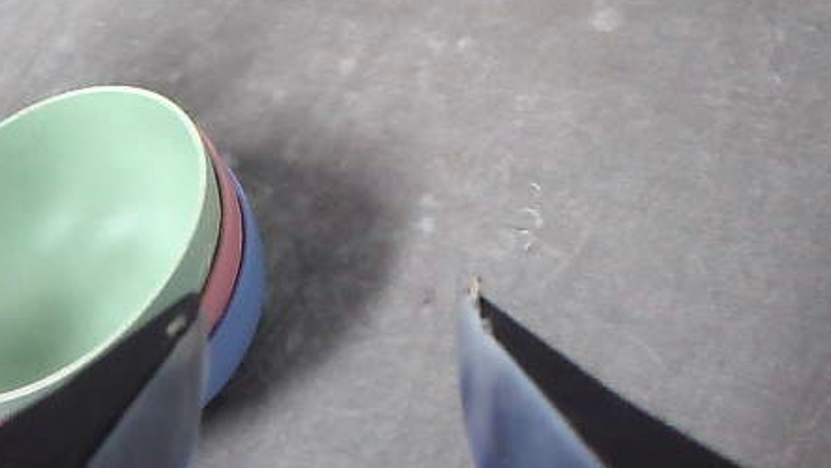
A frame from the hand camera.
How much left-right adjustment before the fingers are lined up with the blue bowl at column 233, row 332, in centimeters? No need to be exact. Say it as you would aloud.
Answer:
Four centimetres left
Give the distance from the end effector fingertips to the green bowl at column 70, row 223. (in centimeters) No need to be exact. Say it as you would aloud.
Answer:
Thirty-three centimetres
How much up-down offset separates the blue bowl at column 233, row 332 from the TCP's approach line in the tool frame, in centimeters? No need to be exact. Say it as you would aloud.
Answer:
Thirteen centimetres down
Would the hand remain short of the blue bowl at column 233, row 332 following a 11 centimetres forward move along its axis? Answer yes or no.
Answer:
Yes
